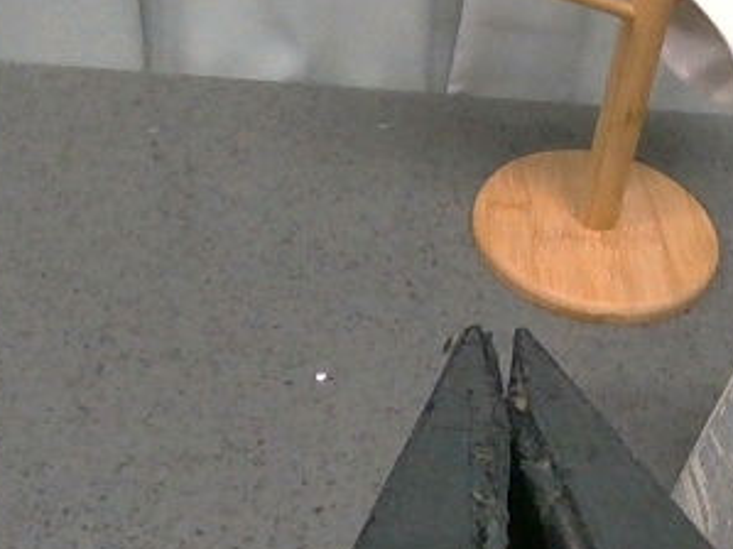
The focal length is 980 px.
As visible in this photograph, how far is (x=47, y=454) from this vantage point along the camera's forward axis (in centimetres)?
40.8

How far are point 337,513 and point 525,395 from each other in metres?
0.32

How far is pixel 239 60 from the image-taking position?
629 mm

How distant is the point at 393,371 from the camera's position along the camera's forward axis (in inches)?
17.73

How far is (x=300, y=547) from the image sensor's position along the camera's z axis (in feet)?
1.25

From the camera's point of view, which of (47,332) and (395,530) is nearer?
(395,530)

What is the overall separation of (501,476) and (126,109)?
55.3cm

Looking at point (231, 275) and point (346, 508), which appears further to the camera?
point (231, 275)

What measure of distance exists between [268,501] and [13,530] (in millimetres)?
96

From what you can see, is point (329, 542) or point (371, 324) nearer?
point (329, 542)

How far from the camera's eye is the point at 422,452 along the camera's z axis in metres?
0.08

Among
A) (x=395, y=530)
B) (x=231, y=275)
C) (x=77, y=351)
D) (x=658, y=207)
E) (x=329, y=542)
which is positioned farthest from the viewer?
(x=658, y=207)

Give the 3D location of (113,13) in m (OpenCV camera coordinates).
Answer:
(-0.159, -0.164, 0.608)

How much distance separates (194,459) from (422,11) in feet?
1.03

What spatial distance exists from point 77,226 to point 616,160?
279mm

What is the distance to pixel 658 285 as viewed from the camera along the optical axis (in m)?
0.49

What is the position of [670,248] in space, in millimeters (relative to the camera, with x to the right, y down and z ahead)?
(158, -13, 507)

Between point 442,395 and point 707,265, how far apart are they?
17.56 inches

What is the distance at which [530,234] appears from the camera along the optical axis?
509 millimetres

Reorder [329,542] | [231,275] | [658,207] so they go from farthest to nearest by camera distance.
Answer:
[658,207] → [231,275] → [329,542]

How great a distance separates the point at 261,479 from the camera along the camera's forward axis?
0.40m

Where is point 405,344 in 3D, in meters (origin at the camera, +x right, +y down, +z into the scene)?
(0.019, 0.032, 0.462)

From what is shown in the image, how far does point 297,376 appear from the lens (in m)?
0.45
